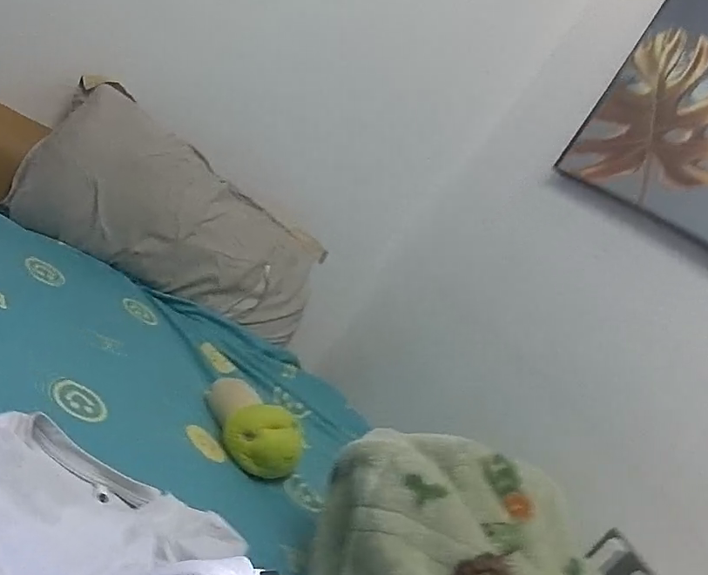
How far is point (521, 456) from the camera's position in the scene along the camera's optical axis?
4.030 ft

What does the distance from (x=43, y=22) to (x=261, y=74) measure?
19.44 inches

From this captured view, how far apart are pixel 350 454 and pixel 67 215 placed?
29.94 inches

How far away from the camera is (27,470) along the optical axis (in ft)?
1.63

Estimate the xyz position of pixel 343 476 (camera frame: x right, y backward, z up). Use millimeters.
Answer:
(-10, -749, -224)

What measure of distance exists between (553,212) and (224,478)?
3.258ft

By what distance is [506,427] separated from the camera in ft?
4.22

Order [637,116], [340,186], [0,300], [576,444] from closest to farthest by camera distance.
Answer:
[0,300] < [576,444] < [637,116] < [340,186]

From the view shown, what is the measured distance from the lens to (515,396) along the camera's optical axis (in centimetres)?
130.5

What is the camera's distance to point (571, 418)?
3.881 ft

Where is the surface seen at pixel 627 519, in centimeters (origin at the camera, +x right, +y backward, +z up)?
(48.7, -100.2, -36.9)

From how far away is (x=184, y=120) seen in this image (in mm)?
1387

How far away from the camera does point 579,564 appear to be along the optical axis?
709mm

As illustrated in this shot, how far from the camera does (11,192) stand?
1.13m

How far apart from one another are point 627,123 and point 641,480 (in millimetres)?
791

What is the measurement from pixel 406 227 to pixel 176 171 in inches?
26.67

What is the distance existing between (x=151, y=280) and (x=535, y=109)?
1.07m

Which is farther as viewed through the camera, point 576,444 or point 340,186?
point 340,186

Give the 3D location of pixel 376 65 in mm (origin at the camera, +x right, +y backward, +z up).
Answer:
(70, -1525, 544)

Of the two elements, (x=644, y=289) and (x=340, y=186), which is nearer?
(x=644, y=289)

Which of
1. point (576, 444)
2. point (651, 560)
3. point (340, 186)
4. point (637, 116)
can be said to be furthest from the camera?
point (340, 186)

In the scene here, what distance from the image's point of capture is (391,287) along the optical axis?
5.755 ft
